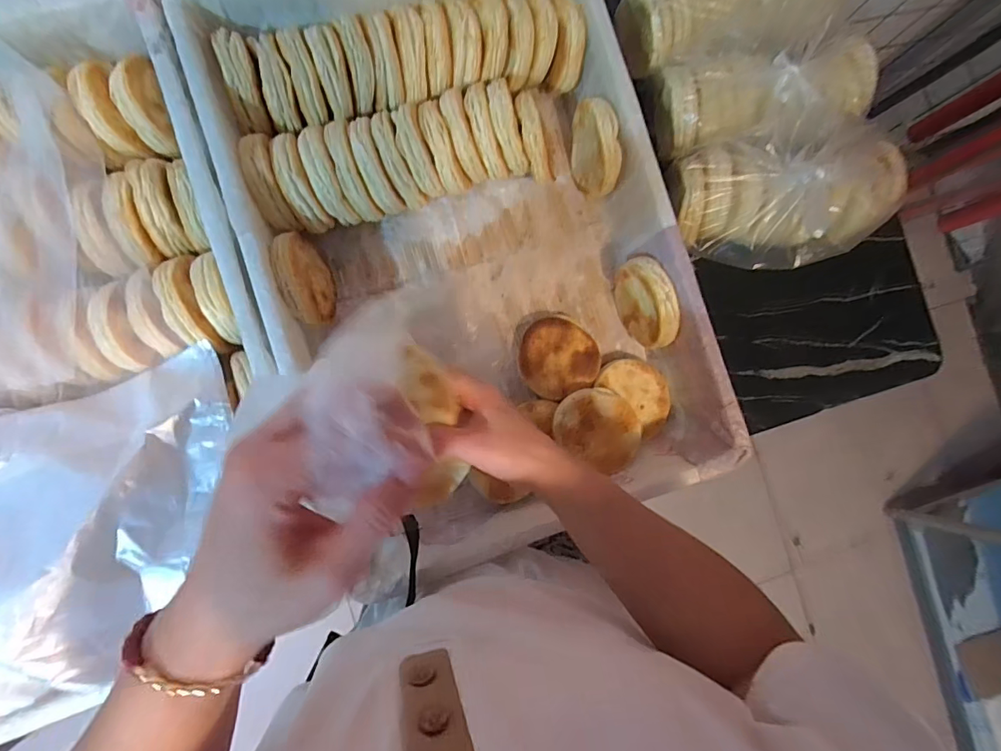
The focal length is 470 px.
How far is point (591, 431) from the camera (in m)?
0.51
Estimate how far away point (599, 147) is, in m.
0.51
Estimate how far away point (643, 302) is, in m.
0.51
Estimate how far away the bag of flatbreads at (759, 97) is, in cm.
55.1
